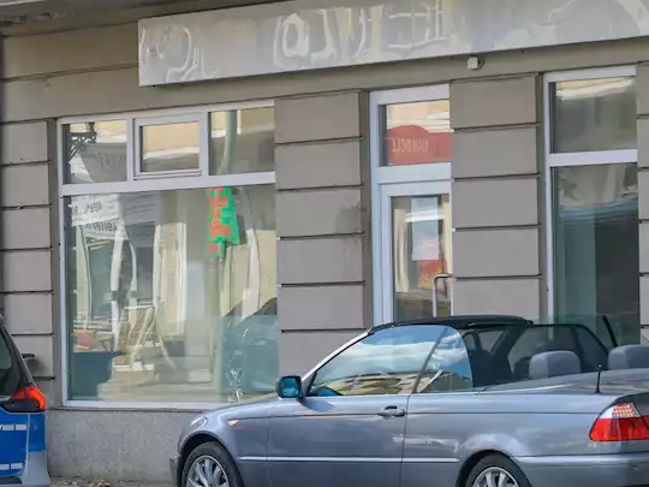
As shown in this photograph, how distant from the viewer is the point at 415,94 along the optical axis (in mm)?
18678

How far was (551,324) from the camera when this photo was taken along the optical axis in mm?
14143

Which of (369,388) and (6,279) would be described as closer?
(369,388)

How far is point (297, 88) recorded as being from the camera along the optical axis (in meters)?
19.3

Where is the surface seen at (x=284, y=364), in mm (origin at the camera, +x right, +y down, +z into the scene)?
(-336, 1013, 19462)

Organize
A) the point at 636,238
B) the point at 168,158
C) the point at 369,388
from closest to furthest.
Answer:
the point at 369,388
the point at 636,238
the point at 168,158

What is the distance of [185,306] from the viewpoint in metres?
20.6

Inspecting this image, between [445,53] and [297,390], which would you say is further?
[445,53]

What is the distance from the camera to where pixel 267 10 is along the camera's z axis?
19252 millimetres

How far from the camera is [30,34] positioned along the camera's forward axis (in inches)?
838

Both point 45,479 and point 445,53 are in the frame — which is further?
point 445,53

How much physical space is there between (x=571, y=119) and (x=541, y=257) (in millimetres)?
1068

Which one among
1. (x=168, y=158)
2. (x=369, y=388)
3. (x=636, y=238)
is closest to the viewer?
(x=369, y=388)

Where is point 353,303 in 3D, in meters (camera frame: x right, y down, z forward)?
(0.24, 0.49, 18.99)

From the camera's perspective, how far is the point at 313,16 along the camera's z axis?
18.9 metres

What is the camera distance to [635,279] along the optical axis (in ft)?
57.4

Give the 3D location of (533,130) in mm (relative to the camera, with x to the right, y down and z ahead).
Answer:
(1574, -852, 17760)

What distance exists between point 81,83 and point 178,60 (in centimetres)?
142

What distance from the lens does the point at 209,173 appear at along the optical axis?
20216mm

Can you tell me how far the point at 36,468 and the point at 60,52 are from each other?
7368 mm

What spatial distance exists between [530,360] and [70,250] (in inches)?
334

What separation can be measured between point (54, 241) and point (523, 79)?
18.0 feet

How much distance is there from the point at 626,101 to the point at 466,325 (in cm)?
396
